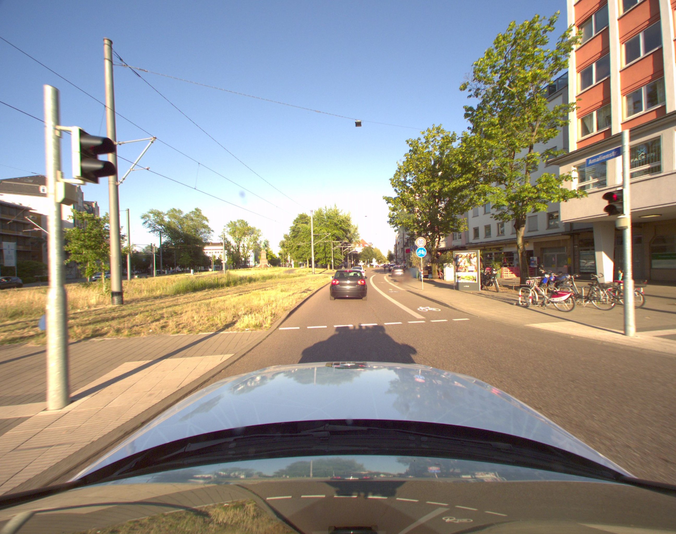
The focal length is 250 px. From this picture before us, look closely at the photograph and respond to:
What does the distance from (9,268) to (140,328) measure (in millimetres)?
67757

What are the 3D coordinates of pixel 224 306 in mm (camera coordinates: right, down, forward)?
(-4510, 1546, 9613)

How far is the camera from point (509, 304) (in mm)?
9534

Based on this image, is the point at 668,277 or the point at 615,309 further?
the point at 668,277

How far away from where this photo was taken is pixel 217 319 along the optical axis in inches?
283

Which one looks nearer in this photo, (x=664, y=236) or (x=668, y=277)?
(x=668, y=277)

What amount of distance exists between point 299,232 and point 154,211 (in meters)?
41.6

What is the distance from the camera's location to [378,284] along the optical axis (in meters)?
21.6

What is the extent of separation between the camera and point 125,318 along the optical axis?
8287mm

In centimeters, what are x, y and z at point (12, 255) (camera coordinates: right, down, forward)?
(-5672, -168, 4346)

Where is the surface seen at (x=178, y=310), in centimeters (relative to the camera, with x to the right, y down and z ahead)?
(-581, 157, 893)

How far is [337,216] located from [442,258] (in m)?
39.5

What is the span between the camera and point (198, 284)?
17378mm

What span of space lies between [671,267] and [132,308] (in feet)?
101

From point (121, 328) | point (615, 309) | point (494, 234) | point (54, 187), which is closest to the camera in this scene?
point (54, 187)

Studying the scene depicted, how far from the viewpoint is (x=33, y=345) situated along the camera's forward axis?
515cm

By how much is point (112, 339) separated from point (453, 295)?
41.0ft

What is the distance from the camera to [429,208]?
903 inches

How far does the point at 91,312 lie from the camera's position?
30.8 ft

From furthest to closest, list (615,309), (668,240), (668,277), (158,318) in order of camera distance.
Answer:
(668,240)
(668,277)
(615,309)
(158,318)

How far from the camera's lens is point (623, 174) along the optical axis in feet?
18.1

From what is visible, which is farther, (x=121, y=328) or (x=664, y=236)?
(x=664, y=236)

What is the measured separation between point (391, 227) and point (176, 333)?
24577mm
